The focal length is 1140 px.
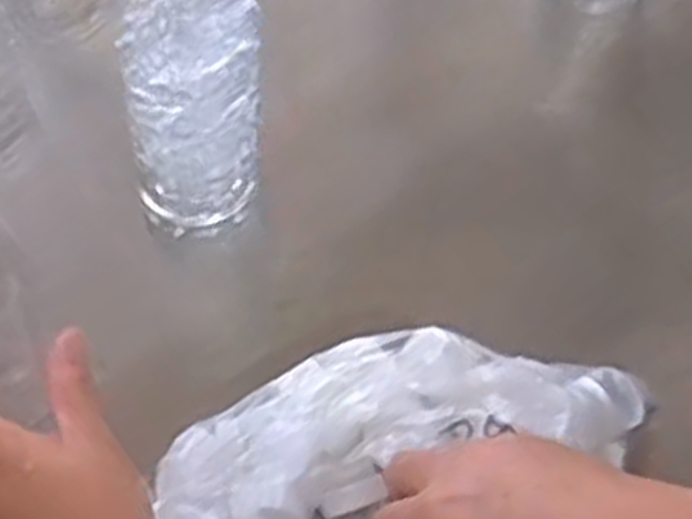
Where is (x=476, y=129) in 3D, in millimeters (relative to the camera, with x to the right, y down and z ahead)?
(70, -69, 637)

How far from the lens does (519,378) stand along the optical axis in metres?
0.52

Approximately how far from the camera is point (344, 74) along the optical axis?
715mm

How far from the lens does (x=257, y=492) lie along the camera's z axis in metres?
0.49

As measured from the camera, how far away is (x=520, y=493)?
0.42 m

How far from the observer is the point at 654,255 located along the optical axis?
24.02 inches

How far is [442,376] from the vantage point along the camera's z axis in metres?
0.52

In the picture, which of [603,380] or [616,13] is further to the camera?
[616,13]

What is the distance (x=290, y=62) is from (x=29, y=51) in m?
0.18

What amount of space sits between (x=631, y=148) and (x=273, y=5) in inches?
10.24

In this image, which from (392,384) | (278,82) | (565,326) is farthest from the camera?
(278,82)

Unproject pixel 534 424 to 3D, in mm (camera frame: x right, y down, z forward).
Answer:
(81, 72, 502)

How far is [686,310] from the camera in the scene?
593 mm

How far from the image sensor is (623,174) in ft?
2.07

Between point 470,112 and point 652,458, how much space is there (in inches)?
8.36

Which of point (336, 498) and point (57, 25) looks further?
point (57, 25)

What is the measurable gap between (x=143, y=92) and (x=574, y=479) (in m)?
0.23

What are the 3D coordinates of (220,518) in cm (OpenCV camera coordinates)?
(-5.5, 11.3, 49.0)

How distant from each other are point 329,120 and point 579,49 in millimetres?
146

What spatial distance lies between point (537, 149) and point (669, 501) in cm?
24.9

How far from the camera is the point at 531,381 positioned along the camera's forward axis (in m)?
0.52

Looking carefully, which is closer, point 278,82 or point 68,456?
point 68,456

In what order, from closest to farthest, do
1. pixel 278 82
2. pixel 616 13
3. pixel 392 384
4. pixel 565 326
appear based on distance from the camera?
pixel 392 384, pixel 565 326, pixel 616 13, pixel 278 82
